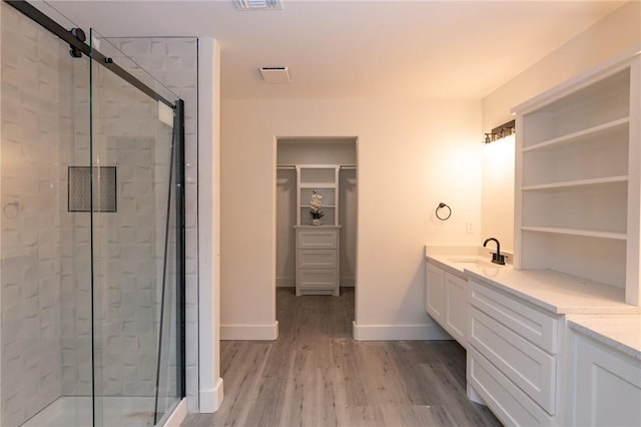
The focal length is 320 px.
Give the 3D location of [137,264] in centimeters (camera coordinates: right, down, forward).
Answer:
(-115, 32, 204)

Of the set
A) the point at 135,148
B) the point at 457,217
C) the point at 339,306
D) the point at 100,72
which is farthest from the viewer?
the point at 339,306

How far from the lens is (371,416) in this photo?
6.86ft

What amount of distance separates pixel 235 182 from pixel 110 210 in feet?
4.80

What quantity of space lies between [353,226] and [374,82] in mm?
3141

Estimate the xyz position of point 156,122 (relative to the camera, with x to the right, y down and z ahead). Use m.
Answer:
(-1.02, -0.57, 2.03)

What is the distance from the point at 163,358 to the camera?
2057mm

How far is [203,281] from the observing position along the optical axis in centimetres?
215

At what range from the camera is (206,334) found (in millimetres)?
2141

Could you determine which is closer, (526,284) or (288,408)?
(526,284)

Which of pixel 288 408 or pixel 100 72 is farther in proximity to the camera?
pixel 288 408

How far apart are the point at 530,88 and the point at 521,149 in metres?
0.62

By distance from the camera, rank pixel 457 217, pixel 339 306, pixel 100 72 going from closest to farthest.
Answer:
pixel 100 72
pixel 457 217
pixel 339 306

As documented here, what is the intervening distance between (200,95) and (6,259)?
141 cm

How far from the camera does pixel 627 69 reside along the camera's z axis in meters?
1.51

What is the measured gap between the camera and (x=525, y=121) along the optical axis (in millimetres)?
2213

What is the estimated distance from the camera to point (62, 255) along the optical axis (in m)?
2.05

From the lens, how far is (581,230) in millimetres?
1937

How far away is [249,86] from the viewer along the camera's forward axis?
115 inches

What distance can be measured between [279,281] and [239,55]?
13.2 feet

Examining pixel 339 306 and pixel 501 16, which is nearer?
pixel 501 16

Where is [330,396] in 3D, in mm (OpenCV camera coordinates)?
(68, 1306, 2318)

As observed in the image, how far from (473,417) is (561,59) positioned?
2.42m
